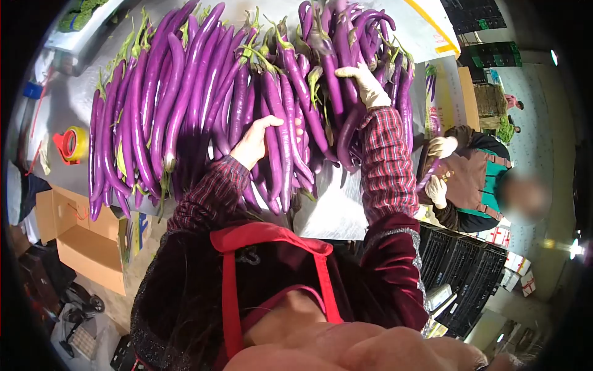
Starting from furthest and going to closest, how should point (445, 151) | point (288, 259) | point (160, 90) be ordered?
point (445, 151) → point (160, 90) → point (288, 259)

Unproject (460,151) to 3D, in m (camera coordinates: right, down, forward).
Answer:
(0.738, -0.168, 0.618)

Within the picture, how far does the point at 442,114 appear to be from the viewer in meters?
0.895

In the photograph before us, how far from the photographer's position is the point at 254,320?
16.0cm

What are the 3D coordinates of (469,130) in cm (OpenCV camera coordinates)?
(84.0, -28.3, 61.3)

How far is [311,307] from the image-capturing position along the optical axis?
0.617ft

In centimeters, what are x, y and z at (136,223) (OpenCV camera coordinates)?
(-89.2, 19.2, 74.0)

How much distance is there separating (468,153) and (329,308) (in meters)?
0.888

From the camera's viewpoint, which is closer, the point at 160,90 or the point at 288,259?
the point at 288,259

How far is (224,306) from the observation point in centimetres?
16.1

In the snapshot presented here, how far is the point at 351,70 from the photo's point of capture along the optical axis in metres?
0.346

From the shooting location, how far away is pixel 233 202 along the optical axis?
0.382 meters

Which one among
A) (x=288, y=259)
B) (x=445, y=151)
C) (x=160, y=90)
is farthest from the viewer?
(x=445, y=151)

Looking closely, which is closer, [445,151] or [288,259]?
[288,259]

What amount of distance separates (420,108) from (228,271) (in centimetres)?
109.6

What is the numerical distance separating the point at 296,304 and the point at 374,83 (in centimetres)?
43.1

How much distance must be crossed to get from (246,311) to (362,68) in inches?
19.64

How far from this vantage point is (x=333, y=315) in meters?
0.178

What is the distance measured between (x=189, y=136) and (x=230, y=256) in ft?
0.947

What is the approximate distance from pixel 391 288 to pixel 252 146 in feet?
1.196

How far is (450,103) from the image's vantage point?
812 millimetres

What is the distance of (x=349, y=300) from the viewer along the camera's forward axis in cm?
20.9
